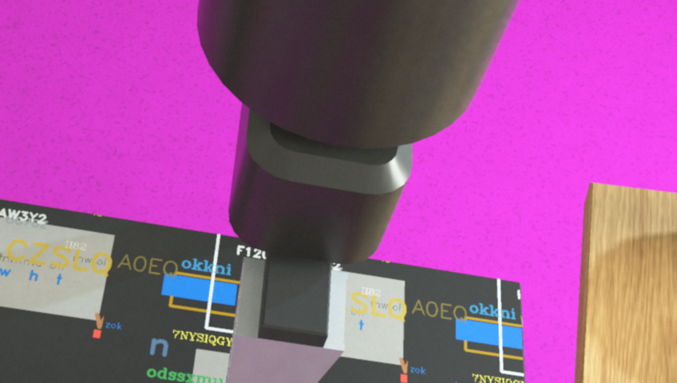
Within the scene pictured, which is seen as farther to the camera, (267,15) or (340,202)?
(340,202)

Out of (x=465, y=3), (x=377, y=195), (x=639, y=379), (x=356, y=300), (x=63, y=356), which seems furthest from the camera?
(x=639, y=379)

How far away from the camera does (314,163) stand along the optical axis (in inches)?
9.25

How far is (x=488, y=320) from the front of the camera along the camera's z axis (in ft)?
1.196

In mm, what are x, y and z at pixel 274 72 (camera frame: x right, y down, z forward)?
(-13, -23, 223)

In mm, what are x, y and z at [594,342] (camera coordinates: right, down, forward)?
(161, 95, 719)

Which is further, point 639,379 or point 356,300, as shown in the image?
point 639,379

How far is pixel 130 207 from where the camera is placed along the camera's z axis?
167.4cm

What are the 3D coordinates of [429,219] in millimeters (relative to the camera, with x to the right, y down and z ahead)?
(133, 40, 1654)

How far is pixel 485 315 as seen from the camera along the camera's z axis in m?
0.365

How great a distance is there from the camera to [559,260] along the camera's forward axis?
1610 mm

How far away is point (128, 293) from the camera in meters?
0.342

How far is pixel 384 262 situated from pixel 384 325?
0.075 feet

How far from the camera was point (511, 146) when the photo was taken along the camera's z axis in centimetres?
172.6

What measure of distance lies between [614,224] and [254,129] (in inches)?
22.38

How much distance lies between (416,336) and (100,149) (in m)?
1.437

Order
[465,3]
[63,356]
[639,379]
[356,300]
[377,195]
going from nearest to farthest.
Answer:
[465,3]
[377,195]
[63,356]
[356,300]
[639,379]

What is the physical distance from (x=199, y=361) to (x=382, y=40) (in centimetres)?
15.5

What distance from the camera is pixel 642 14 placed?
1877 mm

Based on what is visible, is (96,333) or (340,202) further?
(96,333)

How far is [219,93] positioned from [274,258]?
1554mm

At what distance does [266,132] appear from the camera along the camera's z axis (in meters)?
0.237
